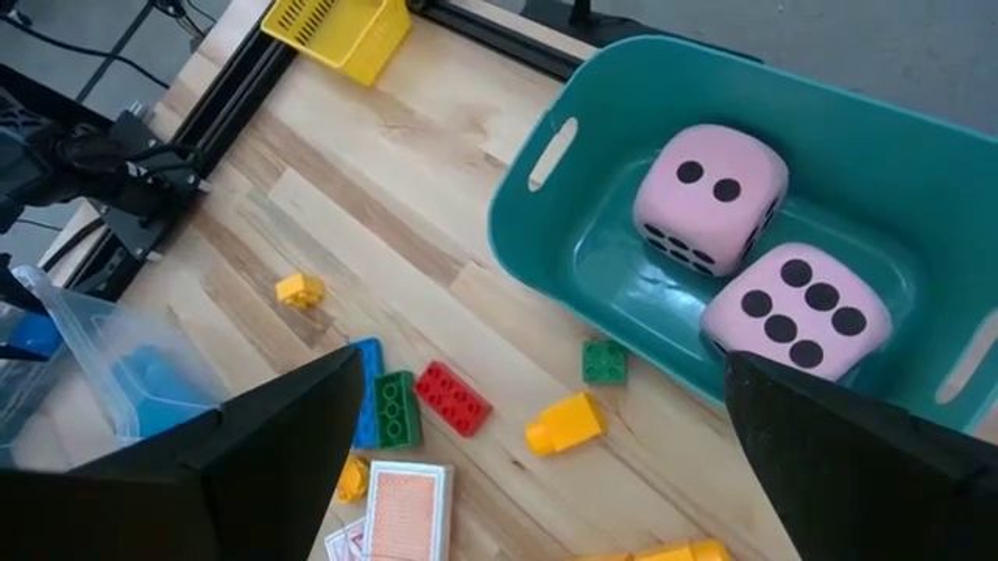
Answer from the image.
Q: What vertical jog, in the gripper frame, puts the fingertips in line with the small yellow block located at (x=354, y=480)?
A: Down: 262 mm
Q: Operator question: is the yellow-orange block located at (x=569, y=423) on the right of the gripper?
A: Yes
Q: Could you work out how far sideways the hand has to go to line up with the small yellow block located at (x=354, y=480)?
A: Left: 137 mm
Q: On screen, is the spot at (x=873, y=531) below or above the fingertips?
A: Below
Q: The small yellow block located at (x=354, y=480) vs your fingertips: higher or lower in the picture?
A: Lower
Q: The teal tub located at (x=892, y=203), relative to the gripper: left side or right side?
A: Right
